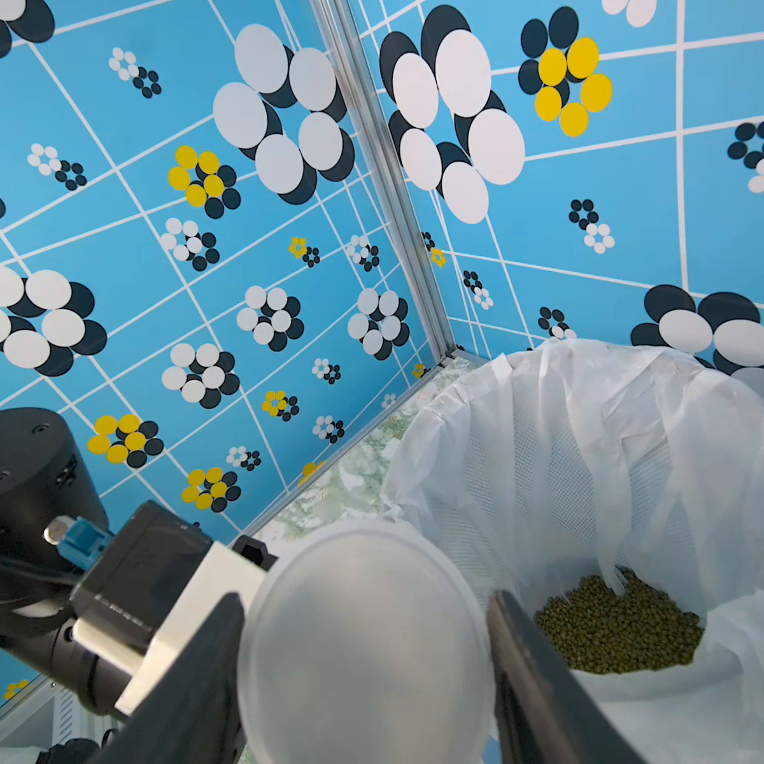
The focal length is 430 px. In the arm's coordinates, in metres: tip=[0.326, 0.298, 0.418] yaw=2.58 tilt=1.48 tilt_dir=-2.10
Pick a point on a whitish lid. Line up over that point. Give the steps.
Whitish lid: at (362, 660)
Spot straight below the gripper: (355, 616)
Offset right in the picture: about 0.002 m
Offset up in the picture: about -0.011 m
Picture right, in the arm's axes = (cos(yaw), sin(yaw)) = (cos(2.58), sin(2.58)) = (-0.846, 0.533)
Picture up, in the arm's axes = (-sin(yaw), cos(yaw)) = (-0.533, -0.846)
Move = offset right * picture right + offset up * picture up = 0.002 * (-0.846, 0.533) + (-0.011) * (-0.533, -0.846) = (0.004, 0.010) m
New position = tip + move = (0.326, 0.298) + (0.004, 0.010) = (0.330, 0.308) m
Length of the move = sqrt(0.004^2 + 0.010^2) = 0.011 m
Already lined up (within 0.02 m)? 0.011 < 0.02, so yes
